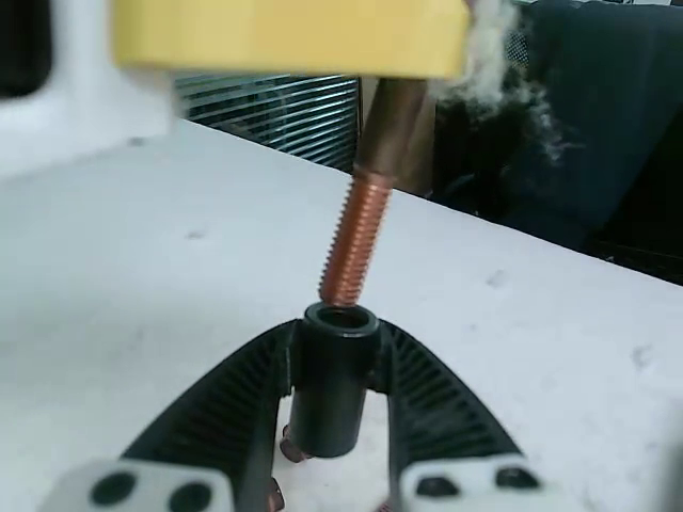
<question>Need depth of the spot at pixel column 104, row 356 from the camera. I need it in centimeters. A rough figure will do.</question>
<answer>30 centimeters</answer>
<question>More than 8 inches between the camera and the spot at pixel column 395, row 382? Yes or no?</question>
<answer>no</answer>
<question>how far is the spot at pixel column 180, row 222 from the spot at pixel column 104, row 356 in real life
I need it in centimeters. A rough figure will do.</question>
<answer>18 centimeters</answer>
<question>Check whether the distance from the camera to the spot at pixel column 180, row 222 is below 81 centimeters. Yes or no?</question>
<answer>yes</answer>
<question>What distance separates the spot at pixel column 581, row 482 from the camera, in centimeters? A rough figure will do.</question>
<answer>25 centimeters</answer>
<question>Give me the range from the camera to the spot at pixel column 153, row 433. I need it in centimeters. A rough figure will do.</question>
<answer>8 centimeters</answer>
